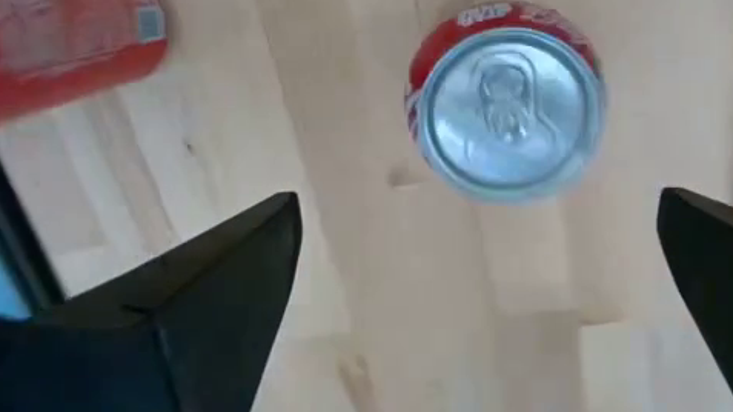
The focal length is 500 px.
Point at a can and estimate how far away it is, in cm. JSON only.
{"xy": [506, 105], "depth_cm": 14.5}
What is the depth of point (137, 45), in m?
0.239
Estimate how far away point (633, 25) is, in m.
0.250
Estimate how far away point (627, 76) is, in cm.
25.8
